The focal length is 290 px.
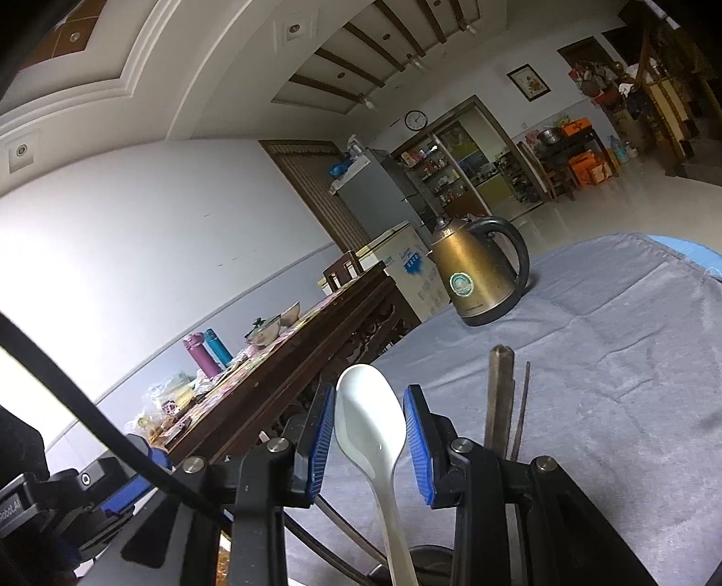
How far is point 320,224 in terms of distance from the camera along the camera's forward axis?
2776mm

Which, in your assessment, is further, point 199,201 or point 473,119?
point 473,119

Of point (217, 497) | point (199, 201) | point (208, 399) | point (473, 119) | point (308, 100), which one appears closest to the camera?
point (217, 497)

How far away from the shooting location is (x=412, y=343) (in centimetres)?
71.0

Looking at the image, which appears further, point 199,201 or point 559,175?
point 559,175

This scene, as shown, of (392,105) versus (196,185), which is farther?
(392,105)

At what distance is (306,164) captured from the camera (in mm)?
3123

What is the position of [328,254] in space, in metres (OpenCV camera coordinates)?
(-0.306, -0.360, 2.635)

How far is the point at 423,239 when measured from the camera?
294.2 cm

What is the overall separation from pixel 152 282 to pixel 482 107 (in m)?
4.718

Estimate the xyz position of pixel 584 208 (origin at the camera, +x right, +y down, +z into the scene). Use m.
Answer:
(2.412, -0.992, 2.297)

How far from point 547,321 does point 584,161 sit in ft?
13.141

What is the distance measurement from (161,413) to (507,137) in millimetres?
5064

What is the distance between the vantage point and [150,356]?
3.793 ft

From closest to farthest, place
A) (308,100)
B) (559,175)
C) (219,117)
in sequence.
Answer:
(219,117), (308,100), (559,175)

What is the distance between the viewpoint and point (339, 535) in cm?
26.2

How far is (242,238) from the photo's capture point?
197.4 cm

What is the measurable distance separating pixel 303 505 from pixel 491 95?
196.34 inches

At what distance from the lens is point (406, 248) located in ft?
7.824

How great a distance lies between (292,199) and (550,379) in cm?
272.6

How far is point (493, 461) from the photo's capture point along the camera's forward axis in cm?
6.5

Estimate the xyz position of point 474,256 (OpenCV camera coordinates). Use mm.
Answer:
(223, -74, 526)

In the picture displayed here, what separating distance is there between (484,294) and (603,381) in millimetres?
325
